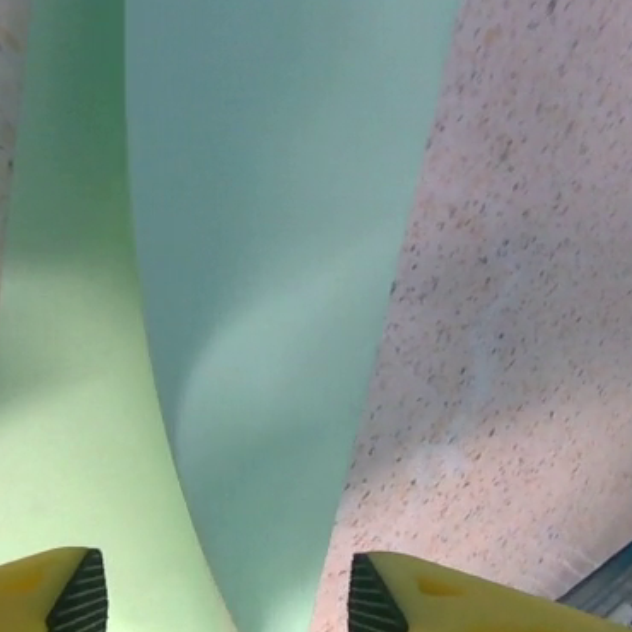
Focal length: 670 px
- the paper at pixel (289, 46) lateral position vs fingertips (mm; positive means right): +11
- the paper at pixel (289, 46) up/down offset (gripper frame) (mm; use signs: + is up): +65
